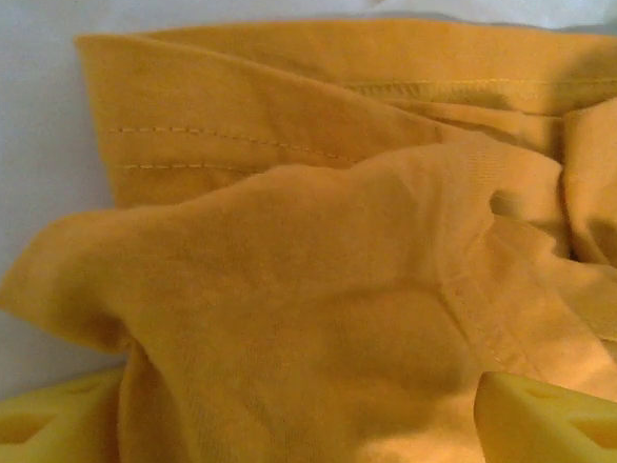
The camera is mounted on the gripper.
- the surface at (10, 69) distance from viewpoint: 7.2 centimeters
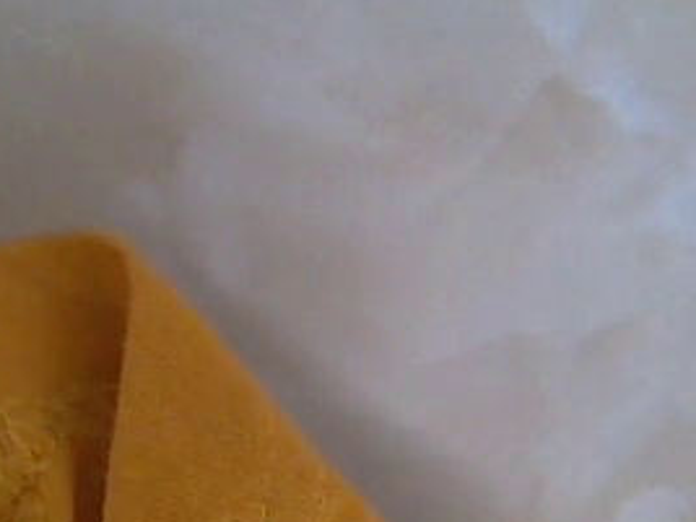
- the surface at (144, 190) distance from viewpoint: 9.6 centimeters
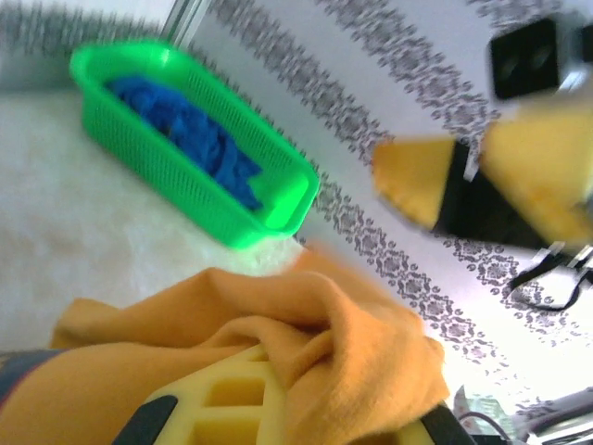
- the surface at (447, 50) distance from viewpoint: 53.4 centimeters
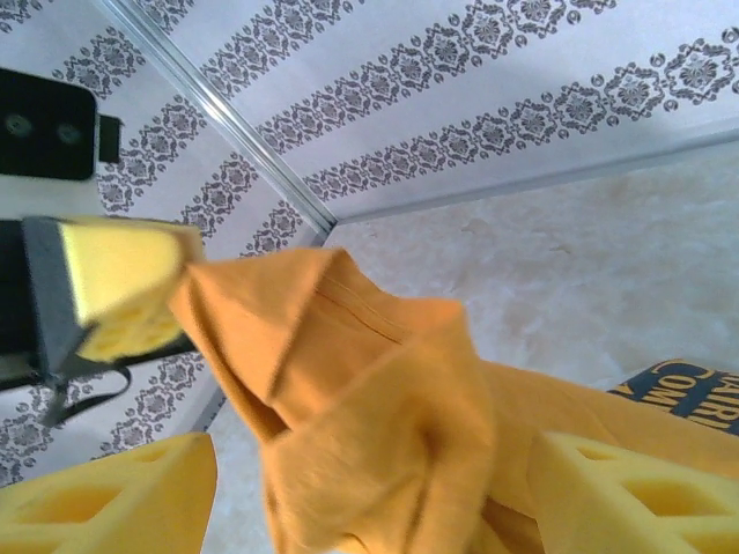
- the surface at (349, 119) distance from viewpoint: 73.8 centimeters
